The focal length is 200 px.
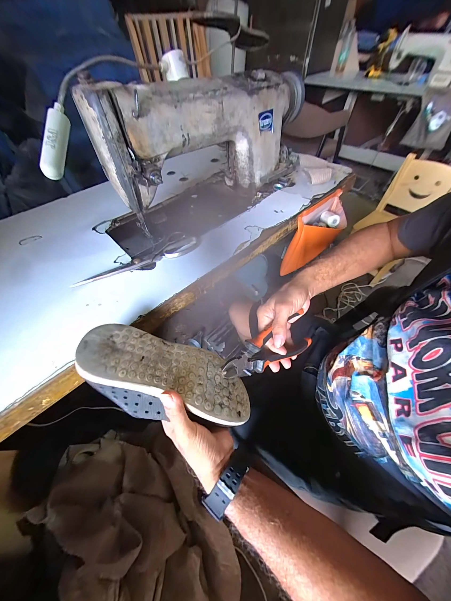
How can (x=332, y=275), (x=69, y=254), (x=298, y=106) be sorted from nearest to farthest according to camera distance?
(x=332, y=275), (x=69, y=254), (x=298, y=106)

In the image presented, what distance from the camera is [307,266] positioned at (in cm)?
36.7

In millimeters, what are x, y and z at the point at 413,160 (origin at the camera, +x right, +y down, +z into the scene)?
(981, -731, 1058)

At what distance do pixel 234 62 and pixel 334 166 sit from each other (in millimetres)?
630

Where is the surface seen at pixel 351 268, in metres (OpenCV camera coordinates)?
(0.237, -0.060, 0.382)

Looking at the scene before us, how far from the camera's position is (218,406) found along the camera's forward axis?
27.5cm

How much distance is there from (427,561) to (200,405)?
54.5 centimetres

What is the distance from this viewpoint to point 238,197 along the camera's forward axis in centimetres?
56.3

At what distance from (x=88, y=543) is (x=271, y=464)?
1.707ft

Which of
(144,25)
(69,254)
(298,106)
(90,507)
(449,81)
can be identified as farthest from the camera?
(449,81)

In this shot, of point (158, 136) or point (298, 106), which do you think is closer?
point (158, 136)

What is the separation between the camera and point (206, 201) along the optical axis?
1.846 ft

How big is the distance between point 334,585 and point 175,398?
226 millimetres

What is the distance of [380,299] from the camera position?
1.658 feet

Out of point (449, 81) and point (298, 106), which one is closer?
point (298, 106)

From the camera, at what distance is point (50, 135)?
0.852 feet

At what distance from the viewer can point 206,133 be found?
37.6cm

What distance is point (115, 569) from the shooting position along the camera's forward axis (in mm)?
496

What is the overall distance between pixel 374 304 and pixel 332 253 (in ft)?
0.826

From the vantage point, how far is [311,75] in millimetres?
1727

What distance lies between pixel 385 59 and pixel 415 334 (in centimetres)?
256.7

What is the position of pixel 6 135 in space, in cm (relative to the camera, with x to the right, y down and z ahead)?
(-138.1, -103.7, 127.9)

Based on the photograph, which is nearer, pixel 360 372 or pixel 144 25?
pixel 360 372
